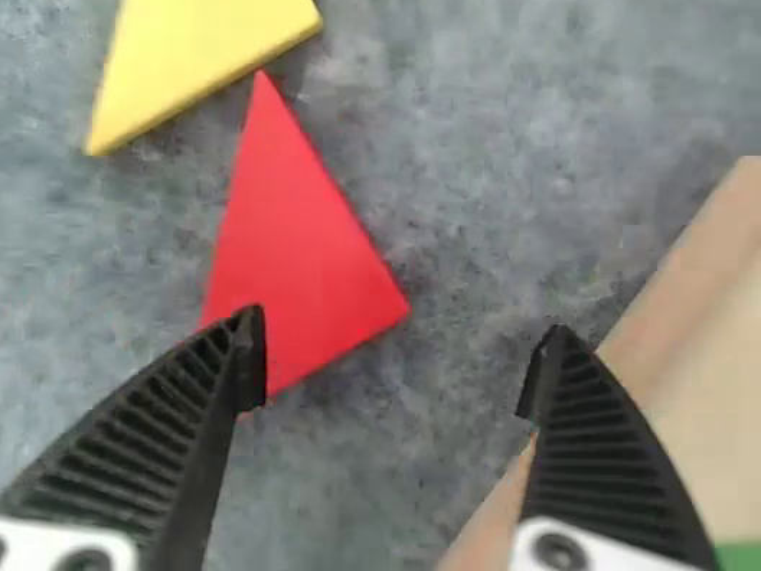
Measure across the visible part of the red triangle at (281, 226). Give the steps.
Real span: about 4.1 cm
Edge pixels: (210, 271), (340, 190)
Span in pixels = sqrt((340 - 210)^2 + (271 - 190)^2) = 153 px
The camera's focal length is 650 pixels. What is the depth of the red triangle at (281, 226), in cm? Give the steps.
Depth = focal length * real span / span in pixels = 650 * 4.1 / 153 = 17.4 cm
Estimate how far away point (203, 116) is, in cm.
18.0
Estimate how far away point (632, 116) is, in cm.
16.0
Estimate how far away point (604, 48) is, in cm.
16.1
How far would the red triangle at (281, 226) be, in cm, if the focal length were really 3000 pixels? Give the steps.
Depth = focal length * real span / span in pixels = 3000 * 4.1 / 153 = 80.4 cm
